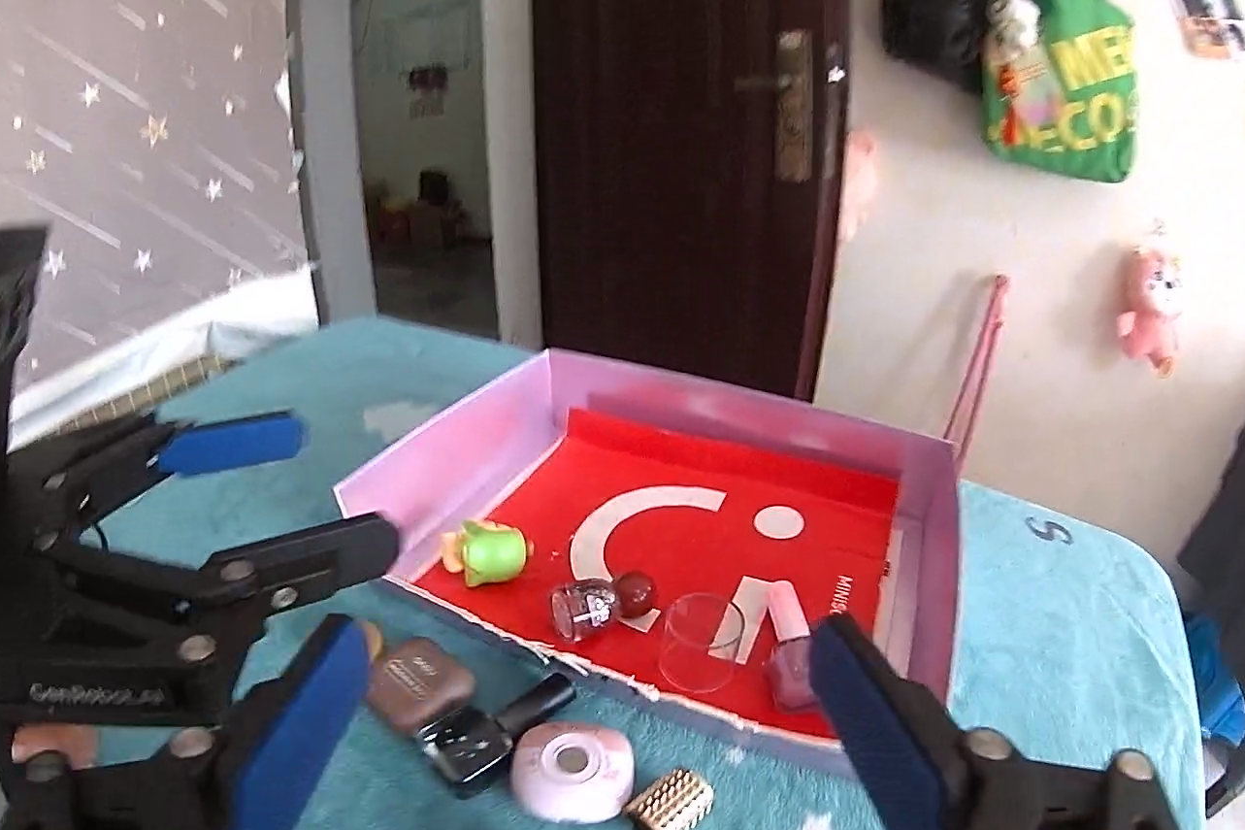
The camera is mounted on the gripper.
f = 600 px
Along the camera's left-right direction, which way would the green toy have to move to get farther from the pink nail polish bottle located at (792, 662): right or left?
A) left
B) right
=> A) left
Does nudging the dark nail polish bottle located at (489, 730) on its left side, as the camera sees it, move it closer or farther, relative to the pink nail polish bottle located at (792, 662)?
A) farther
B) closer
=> B) closer
